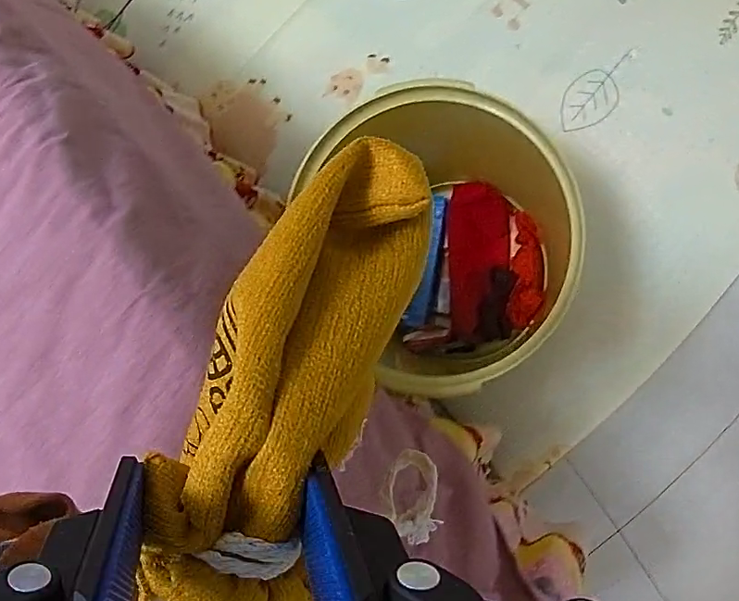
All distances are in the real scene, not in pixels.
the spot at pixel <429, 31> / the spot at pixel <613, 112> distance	29.2cm
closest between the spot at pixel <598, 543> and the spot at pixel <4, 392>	the spot at pixel <4, 392>
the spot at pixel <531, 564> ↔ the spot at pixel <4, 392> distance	39.8cm
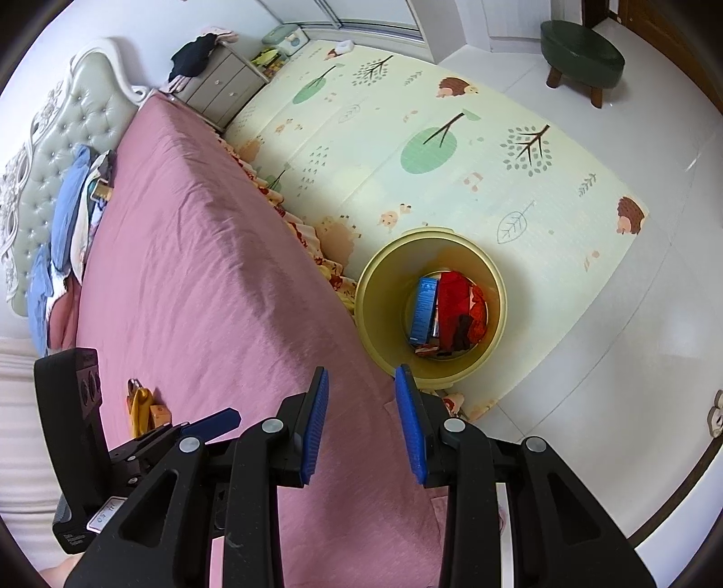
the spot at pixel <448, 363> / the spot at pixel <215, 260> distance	54.3cm
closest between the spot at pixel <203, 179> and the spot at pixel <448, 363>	the spot at pixel <203, 179>
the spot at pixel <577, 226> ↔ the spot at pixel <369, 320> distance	63.0cm
